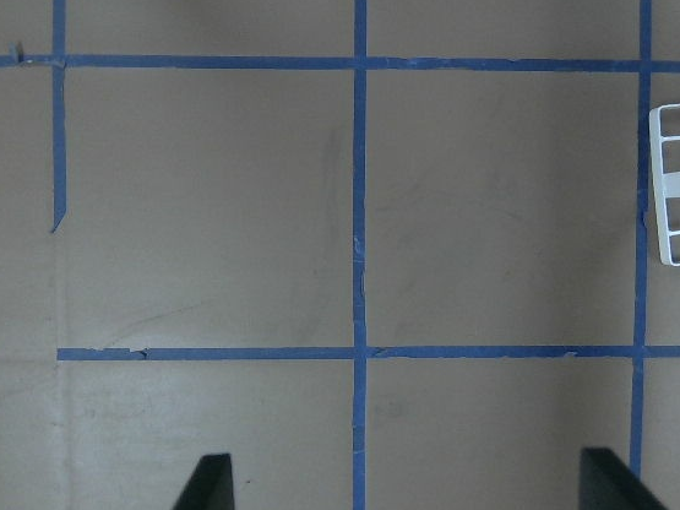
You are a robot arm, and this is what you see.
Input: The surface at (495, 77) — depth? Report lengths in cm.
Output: 46.6
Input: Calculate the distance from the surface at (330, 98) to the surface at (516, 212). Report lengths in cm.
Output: 18.3
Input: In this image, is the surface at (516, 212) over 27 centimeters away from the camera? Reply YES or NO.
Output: YES
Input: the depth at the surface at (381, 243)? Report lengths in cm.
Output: 47.5
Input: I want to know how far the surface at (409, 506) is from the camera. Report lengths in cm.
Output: 48.6
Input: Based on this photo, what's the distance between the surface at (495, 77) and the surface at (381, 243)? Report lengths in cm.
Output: 16.7
